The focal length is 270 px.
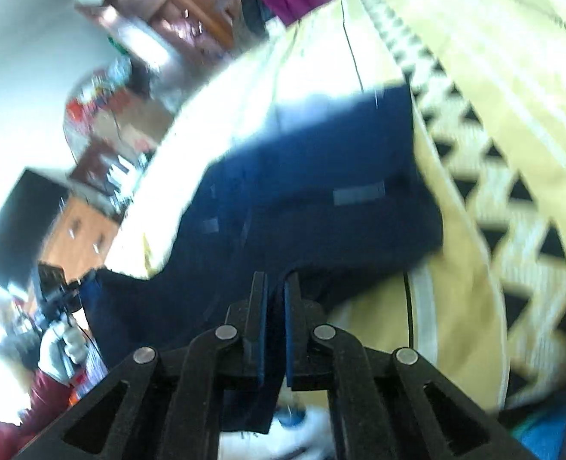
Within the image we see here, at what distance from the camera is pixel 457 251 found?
21.0cm

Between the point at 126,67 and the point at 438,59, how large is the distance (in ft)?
8.250

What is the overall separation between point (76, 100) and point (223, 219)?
7.426 ft

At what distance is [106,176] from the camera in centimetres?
174.3

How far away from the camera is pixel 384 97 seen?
38.4cm

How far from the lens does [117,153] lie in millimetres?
1794

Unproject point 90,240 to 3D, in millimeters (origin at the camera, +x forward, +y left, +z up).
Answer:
(1309, 1177, -82)

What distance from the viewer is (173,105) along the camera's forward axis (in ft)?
6.553

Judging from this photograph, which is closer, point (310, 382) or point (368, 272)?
point (310, 382)

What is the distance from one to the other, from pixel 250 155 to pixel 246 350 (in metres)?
0.507

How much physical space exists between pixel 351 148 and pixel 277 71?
0.581 metres

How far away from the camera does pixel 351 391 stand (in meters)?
0.052

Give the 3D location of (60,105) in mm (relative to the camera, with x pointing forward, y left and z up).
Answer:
(1457, 1892, 1036)

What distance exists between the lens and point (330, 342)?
0.074m

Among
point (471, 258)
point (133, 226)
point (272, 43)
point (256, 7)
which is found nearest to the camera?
point (471, 258)

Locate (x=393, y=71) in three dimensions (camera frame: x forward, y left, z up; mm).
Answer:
(408, -214, 299)

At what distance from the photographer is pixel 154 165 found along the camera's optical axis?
1080 millimetres

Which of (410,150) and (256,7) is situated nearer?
(410,150)

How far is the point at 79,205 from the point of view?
50.66 inches

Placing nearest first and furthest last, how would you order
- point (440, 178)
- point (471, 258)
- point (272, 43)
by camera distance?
1. point (471, 258)
2. point (440, 178)
3. point (272, 43)

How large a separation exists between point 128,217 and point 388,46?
1055 millimetres

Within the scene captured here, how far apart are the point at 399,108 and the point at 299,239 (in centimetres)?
25.5

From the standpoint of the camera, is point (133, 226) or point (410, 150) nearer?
point (410, 150)
